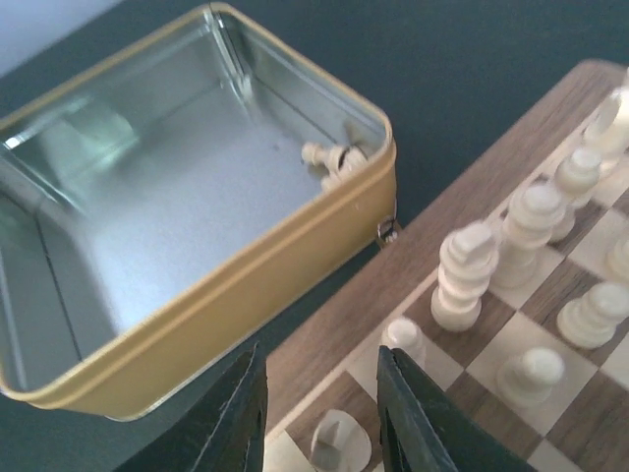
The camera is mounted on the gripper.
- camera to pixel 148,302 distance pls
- Approx. 20.5 centimeters
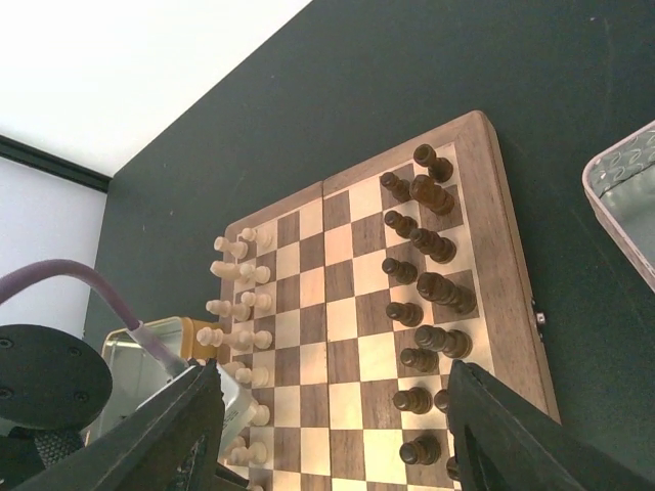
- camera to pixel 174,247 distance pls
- Approx. 56.5 centimeters
